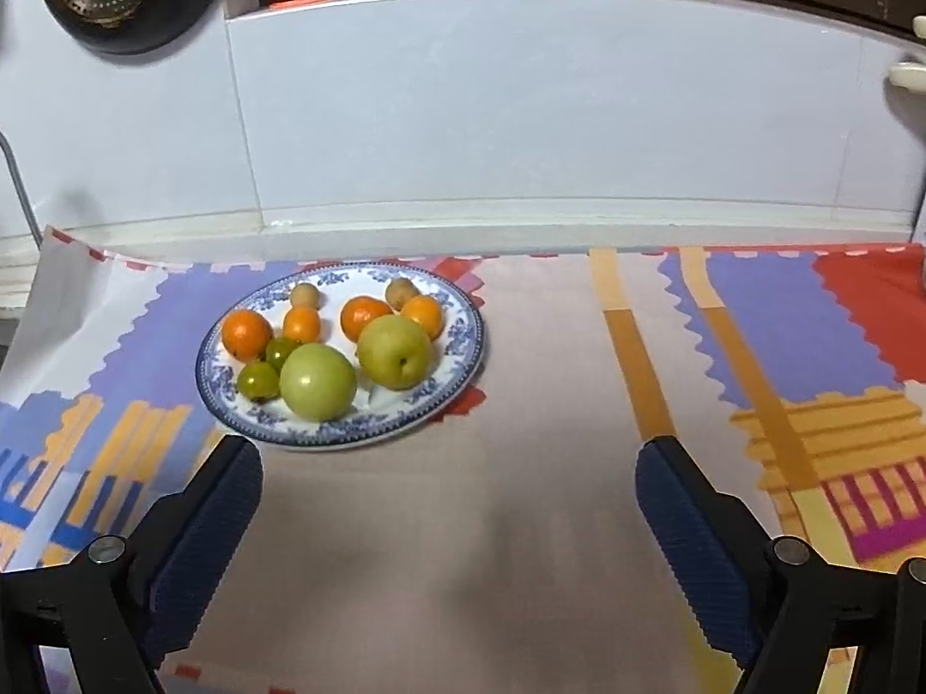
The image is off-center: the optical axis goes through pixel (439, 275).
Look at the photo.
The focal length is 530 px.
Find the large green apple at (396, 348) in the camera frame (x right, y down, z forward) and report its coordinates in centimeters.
[-3.4, 3.7, 33.5]
